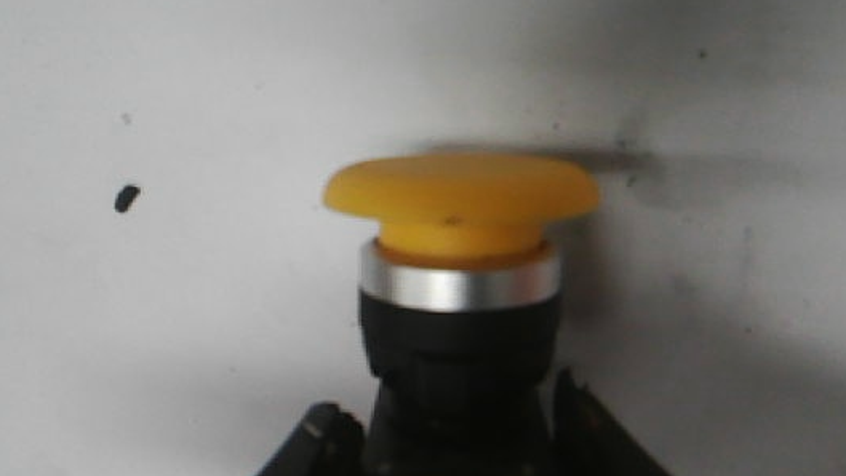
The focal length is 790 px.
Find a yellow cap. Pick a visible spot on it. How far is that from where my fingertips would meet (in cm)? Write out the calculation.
Where the fingertips would meet: pixel (459, 460), depth ≈ 11.7 cm
Yellow cap: pixel (453, 208), depth ≈ 10.1 cm
Forward = object depth - fingertip depth = 10.1 - 11.7 = -1.6 cm
Right of the fingertips ≈ -0.1 cm
Down from the fingertips ≈ -3.7 cm
Distance = sqrt(forward^2 + right^2 + down^2) = sqrt((-1.6)^2 + (-0.1)^2 + (-3.7)^2) = 4.0 cm
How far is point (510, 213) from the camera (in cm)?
10.3
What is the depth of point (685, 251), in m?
0.136
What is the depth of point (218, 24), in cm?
13.9
